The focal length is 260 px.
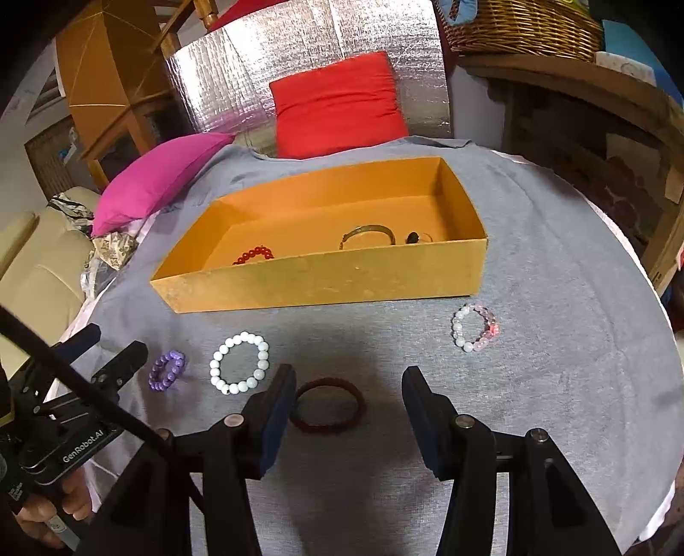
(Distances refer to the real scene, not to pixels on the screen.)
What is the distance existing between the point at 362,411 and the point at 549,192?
43.7 centimetres

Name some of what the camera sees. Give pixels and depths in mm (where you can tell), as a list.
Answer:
- orange box (325, 280): 224 mm
- metal bangle (367, 234)
- red bead bracelet (252, 253)
- small dark ring (414, 236)
- dark red band (328, 409)
- white bead bracelet (240, 369)

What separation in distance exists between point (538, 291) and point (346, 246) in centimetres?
21.2

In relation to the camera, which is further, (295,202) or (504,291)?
(295,202)

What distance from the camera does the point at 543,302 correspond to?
0.199 meters

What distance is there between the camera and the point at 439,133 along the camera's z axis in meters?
0.783

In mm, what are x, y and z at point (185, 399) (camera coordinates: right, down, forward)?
(-162, 98, 215)

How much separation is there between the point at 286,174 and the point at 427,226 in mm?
387

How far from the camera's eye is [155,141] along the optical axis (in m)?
0.660

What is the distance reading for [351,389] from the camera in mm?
182

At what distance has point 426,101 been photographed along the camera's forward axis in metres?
0.691

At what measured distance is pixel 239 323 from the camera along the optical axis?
10.39 inches

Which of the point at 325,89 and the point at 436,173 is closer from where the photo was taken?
the point at 436,173

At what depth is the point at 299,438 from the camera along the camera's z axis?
0.572 feet

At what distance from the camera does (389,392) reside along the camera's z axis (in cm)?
18.5

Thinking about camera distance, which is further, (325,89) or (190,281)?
(325,89)

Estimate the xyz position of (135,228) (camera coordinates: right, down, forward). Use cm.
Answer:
(-61.2, -21.3, 55.9)

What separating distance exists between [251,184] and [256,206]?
18.4cm
